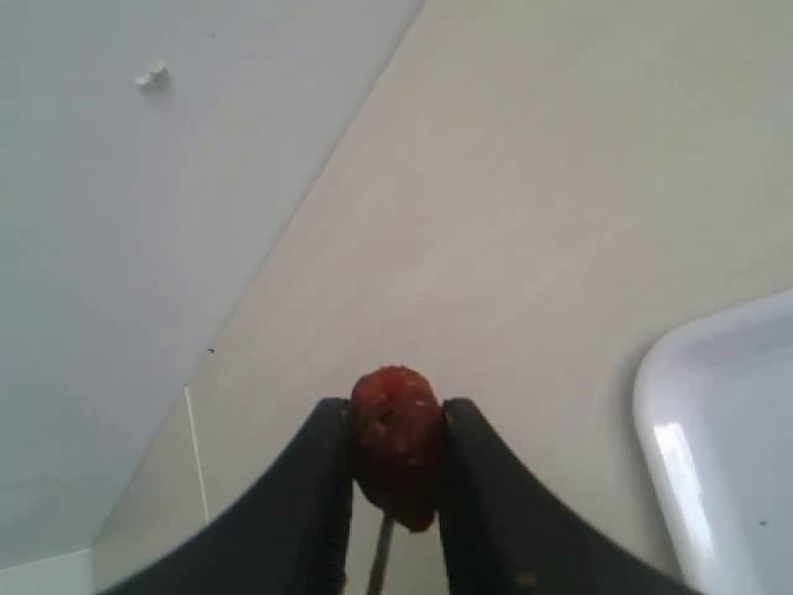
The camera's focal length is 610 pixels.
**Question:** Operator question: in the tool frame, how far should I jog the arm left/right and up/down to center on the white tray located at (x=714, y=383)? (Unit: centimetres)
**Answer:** right: 10.2 cm, down: 2.9 cm

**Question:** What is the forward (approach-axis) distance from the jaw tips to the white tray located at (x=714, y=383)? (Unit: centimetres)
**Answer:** 6.8 cm

